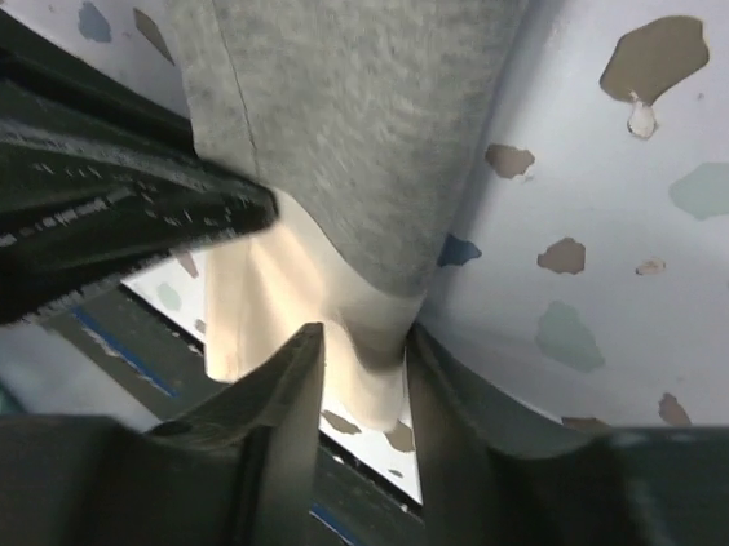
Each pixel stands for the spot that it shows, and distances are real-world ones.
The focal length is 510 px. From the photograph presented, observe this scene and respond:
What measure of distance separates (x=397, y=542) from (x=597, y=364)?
0.156 m

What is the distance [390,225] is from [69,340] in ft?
1.113

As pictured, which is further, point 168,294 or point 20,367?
point 20,367

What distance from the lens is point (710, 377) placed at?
104 millimetres

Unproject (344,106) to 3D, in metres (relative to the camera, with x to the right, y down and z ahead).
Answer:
(-0.004, -0.037, 0.113)

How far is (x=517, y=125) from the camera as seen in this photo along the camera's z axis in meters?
0.100

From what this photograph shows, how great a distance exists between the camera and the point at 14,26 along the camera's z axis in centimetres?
11.8

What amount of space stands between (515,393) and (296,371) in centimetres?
6.8

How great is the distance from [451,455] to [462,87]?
66 millimetres

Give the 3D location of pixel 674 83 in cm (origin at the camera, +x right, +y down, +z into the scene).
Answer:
(5.0, -3.1, 8.1)

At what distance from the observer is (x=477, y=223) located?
0.387ft

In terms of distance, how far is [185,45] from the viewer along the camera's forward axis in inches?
5.03

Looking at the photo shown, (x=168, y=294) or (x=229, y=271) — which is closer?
(x=229, y=271)

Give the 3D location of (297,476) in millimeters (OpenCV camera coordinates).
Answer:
(-11, 35, 88)

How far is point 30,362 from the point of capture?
513 millimetres

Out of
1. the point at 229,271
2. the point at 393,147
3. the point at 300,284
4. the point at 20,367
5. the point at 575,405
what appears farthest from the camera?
the point at 20,367

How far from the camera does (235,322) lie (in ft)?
0.603

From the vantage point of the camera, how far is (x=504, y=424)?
7.6 centimetres

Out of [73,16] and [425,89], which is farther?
[73,16]

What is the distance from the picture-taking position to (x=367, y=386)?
0.163m

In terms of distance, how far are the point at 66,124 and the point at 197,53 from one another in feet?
0.121

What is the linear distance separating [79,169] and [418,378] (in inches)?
3.66

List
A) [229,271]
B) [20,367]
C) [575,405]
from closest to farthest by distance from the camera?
[575,405]
[229,271]
[20,367]
